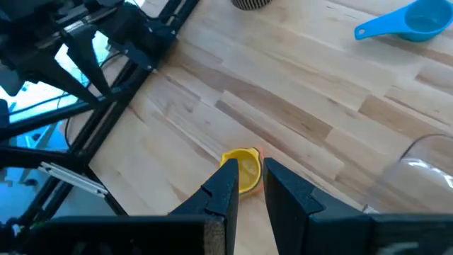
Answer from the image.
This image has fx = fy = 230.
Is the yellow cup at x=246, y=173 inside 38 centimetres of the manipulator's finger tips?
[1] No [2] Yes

2

